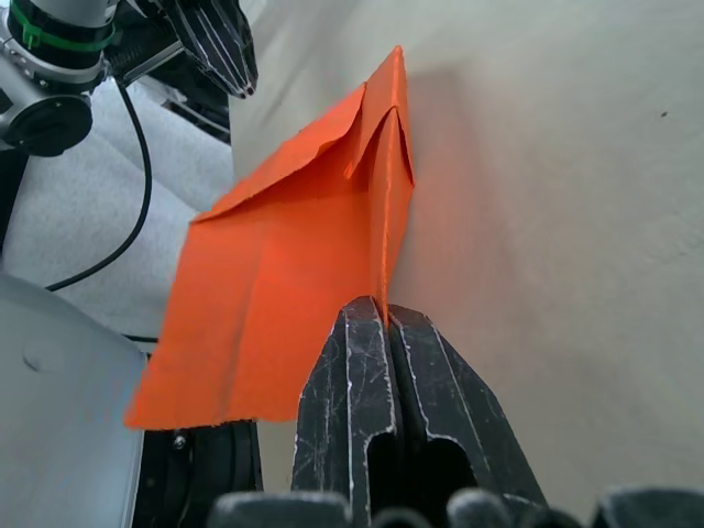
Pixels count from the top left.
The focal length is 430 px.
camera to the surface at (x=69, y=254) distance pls 17.2 in
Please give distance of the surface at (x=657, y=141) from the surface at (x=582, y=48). 1.6 in
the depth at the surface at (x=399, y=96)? 5.7 in
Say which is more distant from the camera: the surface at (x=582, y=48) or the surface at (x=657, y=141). the surface at (x=582, y=48)
